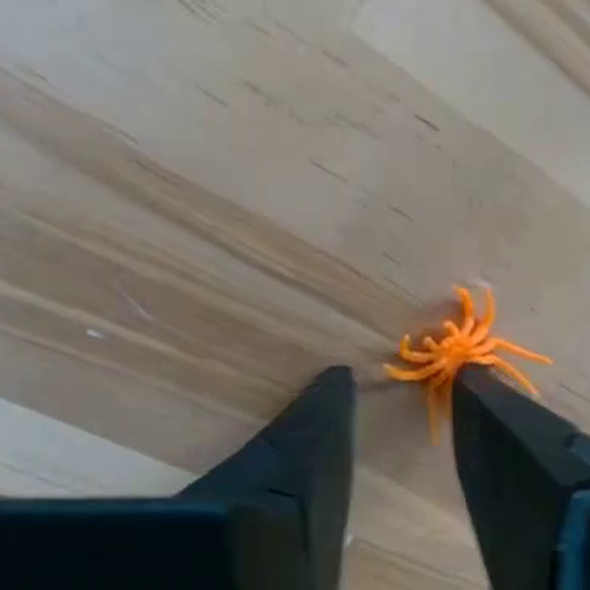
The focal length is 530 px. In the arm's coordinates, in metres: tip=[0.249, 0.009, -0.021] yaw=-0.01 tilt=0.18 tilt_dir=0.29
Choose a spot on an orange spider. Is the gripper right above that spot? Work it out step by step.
Orange spider: pixel (466, 346)
Spot straight below the gripper: (407, 385)
Offset right in the image ≈ 0.009 m
Offset up in the image ≈ 0.011 m
Image right, in the arm's axes = (cos(yaw), sin(yaw)) = (cos(-0.01), sin(-0.01)) = (1.000, -0.010)
Image up, in the arm's axes = (-sin(yaw), cos(yaw)) = (0.010, 1.000)
Move = offset right * image right + offset up * image up = 0.009 * (1.000, -0.010) + 0.011 * (0.010, 1.000) = (0.009, 0.011) m
New position = tip + move = (0.249, 0.009) + (0.009, 0.011) = (0.258, 0.020) m
Length of the move = sqrt(0.009^2 + 0.011^2) = 0.014 m
Lined up (within 0.02 m)? 0.014 < 0.02, so yes
